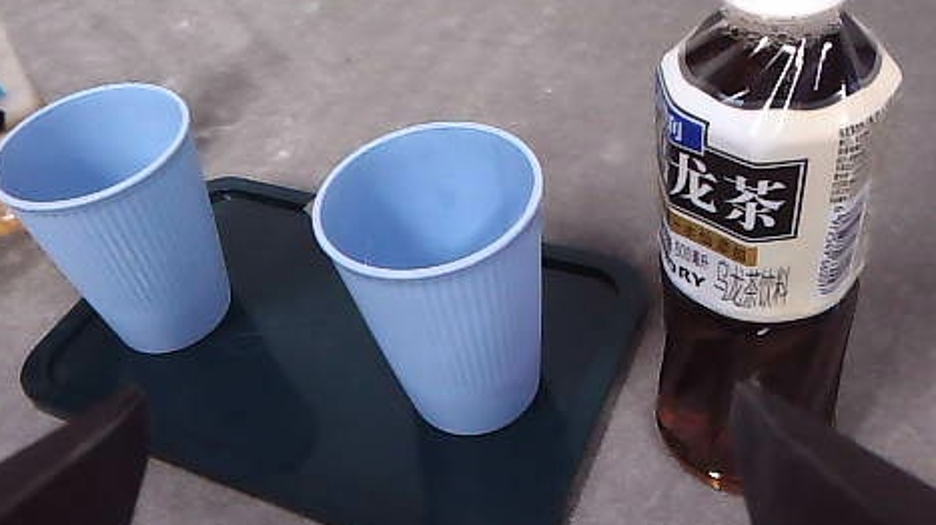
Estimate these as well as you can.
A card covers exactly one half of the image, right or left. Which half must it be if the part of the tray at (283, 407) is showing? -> Right
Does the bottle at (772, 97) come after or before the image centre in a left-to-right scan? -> After
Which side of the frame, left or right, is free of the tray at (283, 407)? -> Right
